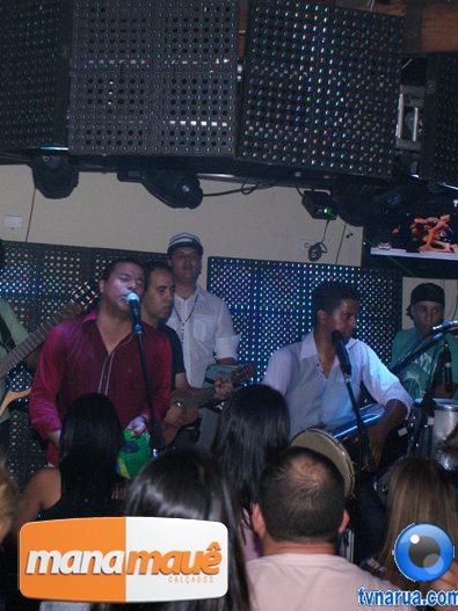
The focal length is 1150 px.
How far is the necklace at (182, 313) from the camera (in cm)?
545.0
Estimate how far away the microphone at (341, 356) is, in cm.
448.5
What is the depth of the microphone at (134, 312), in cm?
450.0
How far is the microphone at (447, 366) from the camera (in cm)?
540.0
